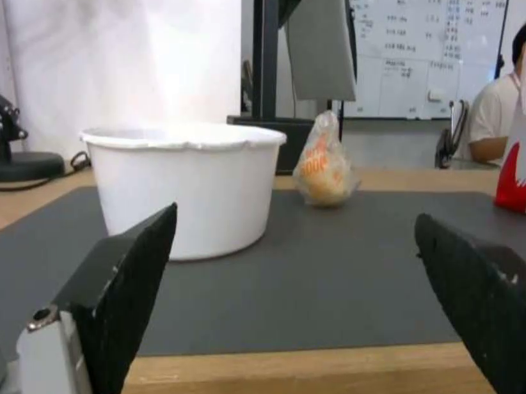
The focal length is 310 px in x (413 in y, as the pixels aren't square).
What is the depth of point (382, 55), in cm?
279.9
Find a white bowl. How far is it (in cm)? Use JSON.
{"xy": [214, 169], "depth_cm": 28.0}
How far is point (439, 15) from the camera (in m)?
2.76
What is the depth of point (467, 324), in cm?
9.5
